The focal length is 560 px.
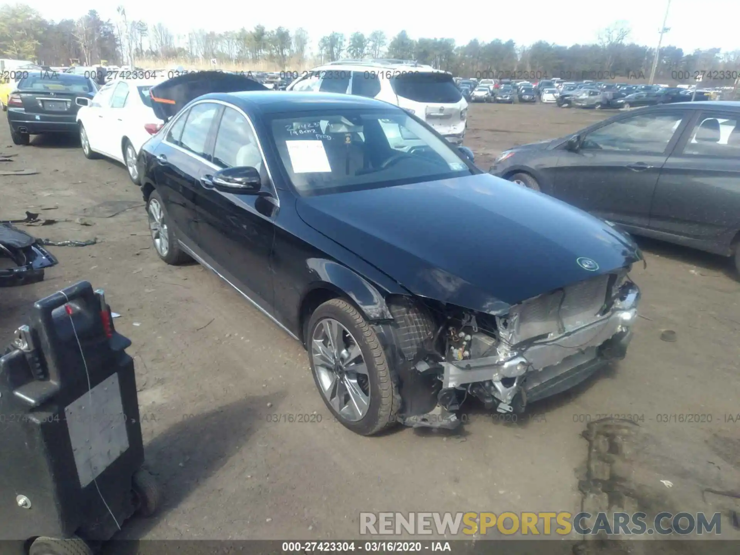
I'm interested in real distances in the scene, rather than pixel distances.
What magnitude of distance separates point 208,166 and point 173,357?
1.49m

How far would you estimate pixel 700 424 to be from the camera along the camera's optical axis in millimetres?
3428

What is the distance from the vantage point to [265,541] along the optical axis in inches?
101

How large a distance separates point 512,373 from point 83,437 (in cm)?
195

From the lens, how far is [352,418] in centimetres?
321

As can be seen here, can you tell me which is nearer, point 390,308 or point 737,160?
point 390,308

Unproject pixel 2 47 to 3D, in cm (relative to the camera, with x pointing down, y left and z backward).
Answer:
(-2486, 3977, -6072)

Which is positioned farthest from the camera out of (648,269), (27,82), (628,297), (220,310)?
(27,82)

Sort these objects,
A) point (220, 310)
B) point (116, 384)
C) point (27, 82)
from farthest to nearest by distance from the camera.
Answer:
point (27, 82), point (220, 310), point (116, 384)

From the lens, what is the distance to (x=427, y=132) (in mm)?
4656

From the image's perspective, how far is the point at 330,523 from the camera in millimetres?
2676

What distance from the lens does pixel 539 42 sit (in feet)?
243

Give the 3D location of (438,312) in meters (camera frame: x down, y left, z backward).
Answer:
(0.18, -0.35, -2.89)

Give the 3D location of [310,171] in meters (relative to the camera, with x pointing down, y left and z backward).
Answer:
(-0.70, 0.39, -3.70)

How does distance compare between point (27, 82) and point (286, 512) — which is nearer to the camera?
point (286, 512)

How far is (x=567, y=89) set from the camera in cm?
3862

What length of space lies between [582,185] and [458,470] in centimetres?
453

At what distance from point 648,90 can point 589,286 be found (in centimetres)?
3922

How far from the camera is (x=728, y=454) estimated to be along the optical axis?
317cm

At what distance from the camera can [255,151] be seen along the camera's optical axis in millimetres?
3842

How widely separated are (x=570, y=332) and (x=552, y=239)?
545 mm

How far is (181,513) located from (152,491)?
19 centimetres

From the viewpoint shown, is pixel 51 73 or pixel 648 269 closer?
pixel 648 269
